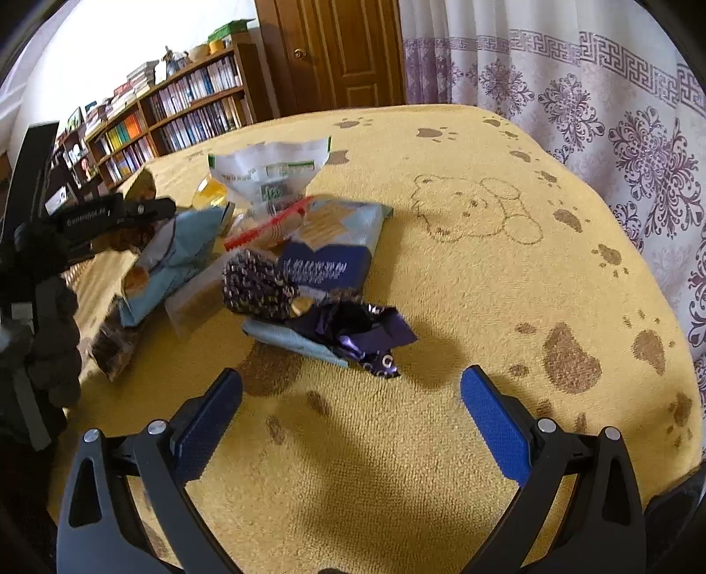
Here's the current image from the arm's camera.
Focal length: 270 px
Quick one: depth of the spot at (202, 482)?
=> Approx. 3.7 inches
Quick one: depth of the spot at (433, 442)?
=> Approx. 3.9 inches
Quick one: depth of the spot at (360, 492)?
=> Approx. 3.6 inches
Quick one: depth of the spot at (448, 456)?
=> Approx. 3.7 inches
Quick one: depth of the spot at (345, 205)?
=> Approx. 7.4 inches
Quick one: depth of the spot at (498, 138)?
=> Approx. 11.6 inches
